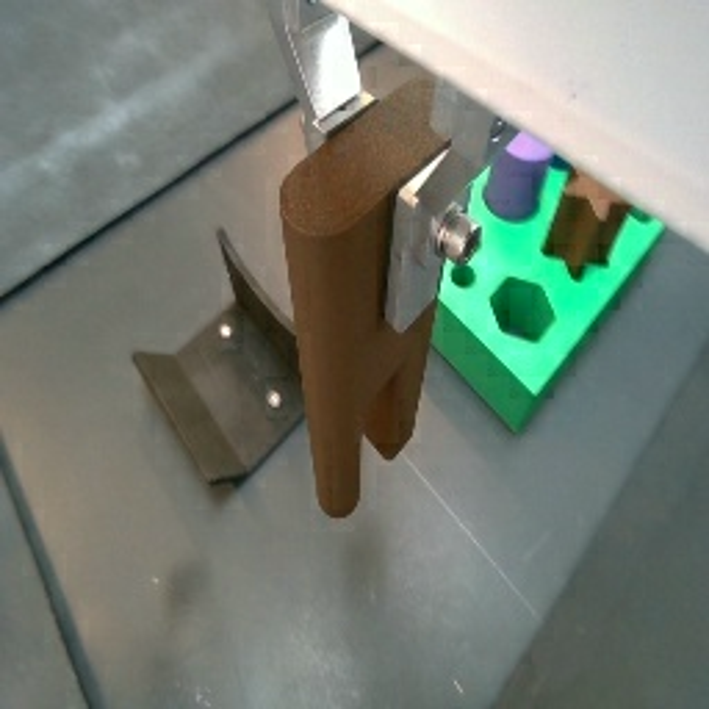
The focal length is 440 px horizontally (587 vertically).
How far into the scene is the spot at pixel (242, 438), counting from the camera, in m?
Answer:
Around 0.359 metres.
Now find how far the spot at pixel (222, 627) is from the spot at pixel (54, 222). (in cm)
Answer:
Around 36.7 centimetres.
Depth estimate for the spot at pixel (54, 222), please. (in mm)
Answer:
Around 455 millimetres.
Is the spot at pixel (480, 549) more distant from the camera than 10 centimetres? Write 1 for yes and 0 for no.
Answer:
1
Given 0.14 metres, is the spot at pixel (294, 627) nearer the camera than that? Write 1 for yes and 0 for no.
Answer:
0
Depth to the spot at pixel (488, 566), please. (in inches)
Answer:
Around 12.4 inches.
